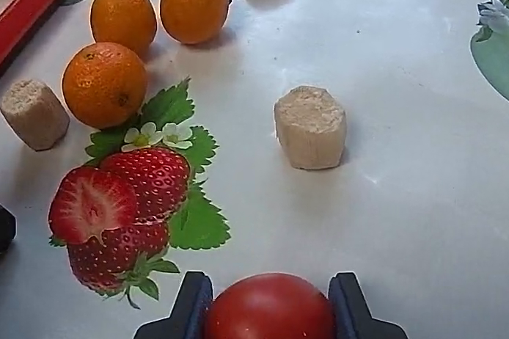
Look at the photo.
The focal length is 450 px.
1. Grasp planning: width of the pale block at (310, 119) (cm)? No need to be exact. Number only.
2
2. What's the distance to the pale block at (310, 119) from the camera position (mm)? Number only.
146
